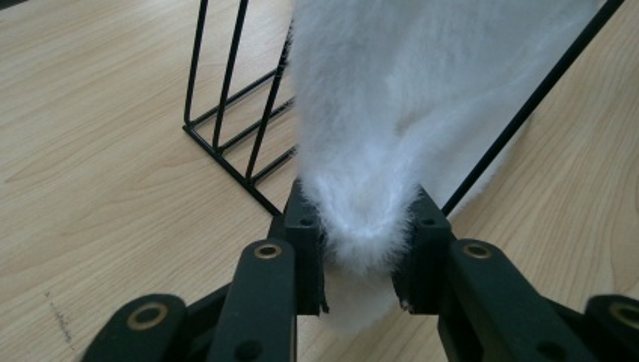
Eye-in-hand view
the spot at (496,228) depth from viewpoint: 18.3 centimeters
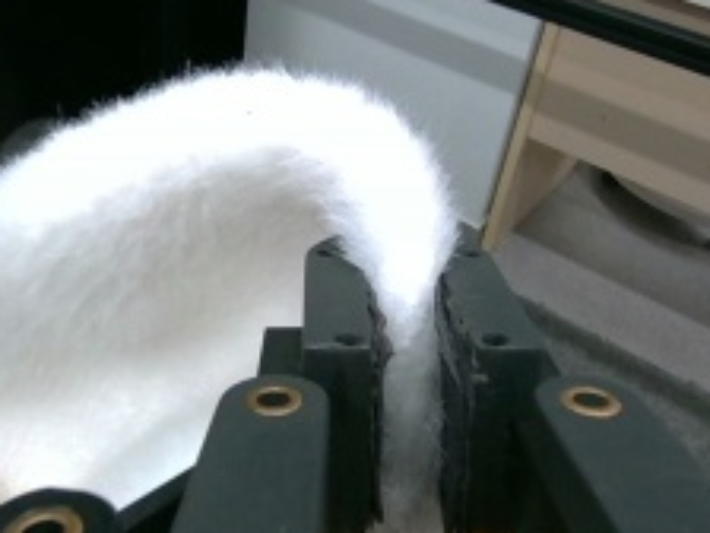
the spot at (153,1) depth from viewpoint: 134.4 centimeters
